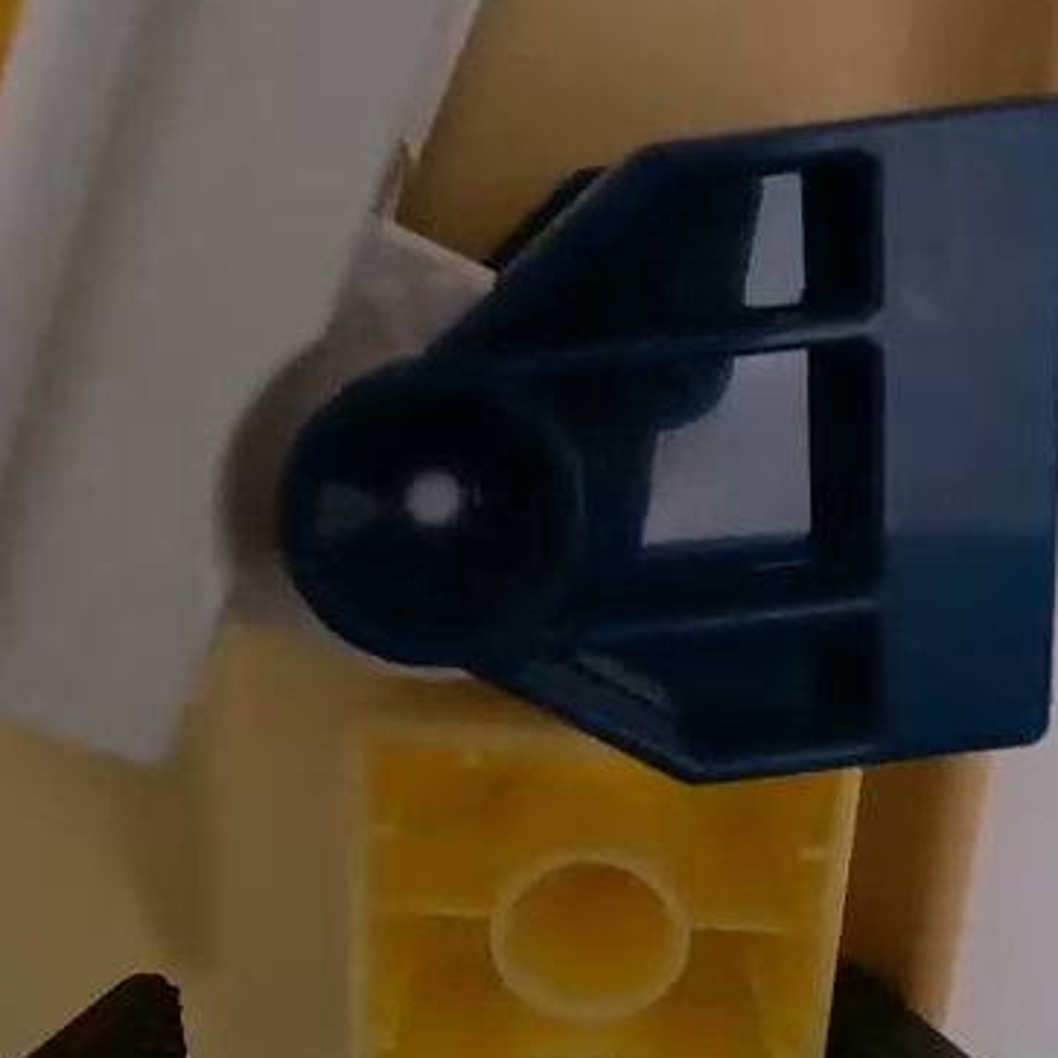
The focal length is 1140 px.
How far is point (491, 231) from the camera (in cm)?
8.6
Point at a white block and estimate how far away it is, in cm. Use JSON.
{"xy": [155, 292], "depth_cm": 5.0}
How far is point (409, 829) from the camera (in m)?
0.08
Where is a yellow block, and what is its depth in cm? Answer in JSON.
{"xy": [593, 1030], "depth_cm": 8.0}
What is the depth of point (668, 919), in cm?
7.7
